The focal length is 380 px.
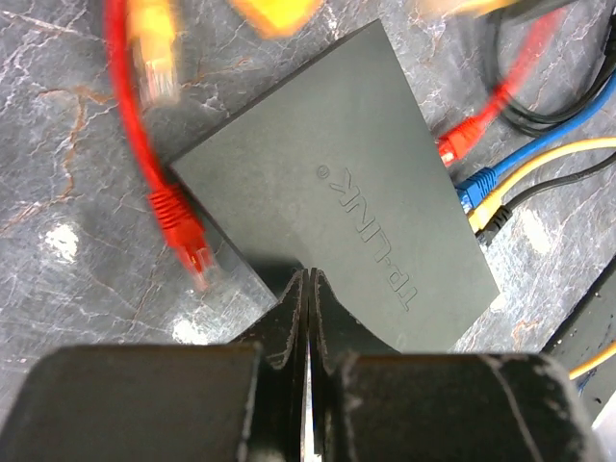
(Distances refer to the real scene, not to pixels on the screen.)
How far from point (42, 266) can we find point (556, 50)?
29.5 centimetres

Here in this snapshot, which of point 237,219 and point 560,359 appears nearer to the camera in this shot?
point 237,219

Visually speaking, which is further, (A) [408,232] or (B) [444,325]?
(B) [444,325]

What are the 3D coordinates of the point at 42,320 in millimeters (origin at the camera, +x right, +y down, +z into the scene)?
(-100, 33, 138)

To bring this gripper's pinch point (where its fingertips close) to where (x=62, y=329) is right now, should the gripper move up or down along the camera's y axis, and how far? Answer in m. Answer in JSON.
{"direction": "down", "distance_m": 0.018}

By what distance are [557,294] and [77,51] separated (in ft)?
1.074

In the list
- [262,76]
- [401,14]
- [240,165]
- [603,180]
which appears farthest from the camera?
[603,180]

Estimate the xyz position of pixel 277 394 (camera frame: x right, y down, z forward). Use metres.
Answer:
(-0.004, 0.020, 0.047)

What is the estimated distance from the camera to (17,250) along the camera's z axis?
0.430ft

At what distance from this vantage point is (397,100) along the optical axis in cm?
15.8

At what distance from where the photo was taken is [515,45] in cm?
21.6

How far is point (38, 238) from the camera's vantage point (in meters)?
0.133

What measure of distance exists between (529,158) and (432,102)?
87 mm

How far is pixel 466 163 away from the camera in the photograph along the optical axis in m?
0.216

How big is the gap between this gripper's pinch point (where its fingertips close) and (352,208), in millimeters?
35

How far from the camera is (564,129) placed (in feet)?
0.722

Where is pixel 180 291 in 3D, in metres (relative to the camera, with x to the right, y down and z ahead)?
(-0.056, 0.025, 0.159)

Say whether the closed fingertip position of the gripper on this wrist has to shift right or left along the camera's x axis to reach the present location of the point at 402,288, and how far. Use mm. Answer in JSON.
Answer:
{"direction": "right", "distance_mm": 44}

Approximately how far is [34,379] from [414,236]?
6.33 inches

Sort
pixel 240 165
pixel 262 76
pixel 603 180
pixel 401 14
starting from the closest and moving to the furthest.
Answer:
1. pixel 240 165
2. pixel 262 76
3. pixel 401 14
4. pixel 603 180

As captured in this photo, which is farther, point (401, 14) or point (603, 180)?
point (603, 180)

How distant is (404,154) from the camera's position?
16.5 centimetres

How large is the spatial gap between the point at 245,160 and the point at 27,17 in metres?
0.082

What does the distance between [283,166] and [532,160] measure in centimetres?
16.4

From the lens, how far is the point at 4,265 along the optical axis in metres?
0.130

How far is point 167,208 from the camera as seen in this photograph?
0.465 ft

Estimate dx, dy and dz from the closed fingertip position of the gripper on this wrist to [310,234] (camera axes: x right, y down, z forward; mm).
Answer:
(0, -18, 2)
